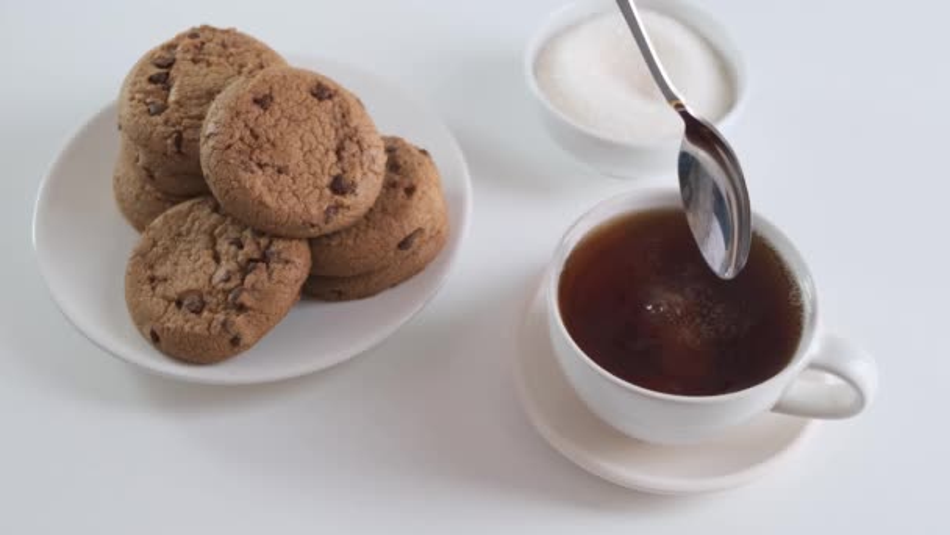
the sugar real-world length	3.3 inches
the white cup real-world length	4.3 inches
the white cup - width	3.0 inches
